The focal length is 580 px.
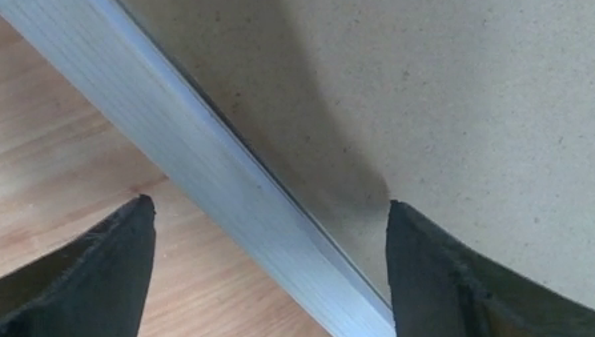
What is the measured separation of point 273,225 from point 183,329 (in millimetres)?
62

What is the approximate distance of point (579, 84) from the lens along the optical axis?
0.479 feet

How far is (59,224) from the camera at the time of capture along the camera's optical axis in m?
0.156

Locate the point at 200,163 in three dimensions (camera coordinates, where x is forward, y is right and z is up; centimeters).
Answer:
(13.7, -2.3, 0.1)

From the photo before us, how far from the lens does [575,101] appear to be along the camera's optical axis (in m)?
0.149

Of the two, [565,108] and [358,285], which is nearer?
[565,108]

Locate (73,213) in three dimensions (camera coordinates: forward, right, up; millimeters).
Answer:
(155, -61, -12)

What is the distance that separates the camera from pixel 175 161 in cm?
13.5

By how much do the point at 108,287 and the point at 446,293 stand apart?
6.2 centimetres

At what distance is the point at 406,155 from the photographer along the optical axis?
0.497ft

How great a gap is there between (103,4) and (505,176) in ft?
0.371

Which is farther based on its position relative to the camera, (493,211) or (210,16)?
(493,211)

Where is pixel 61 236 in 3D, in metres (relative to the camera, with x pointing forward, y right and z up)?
(0.159, -0.066, -0.019)

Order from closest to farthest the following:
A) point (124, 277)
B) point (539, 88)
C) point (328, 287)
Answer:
point (124, 277)
point (539, 88)
point (328, 287)

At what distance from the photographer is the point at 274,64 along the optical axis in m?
0.131

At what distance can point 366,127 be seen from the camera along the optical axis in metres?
0.145

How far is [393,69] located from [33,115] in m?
0.087

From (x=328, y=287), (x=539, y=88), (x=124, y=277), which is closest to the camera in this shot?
(x=124, y=277)

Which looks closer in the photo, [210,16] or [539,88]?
[210,16]

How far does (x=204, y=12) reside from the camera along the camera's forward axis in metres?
0.122

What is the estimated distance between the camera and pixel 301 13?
125 millimetres

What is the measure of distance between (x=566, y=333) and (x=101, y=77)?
96 mm

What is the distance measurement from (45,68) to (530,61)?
11.4 centimetres
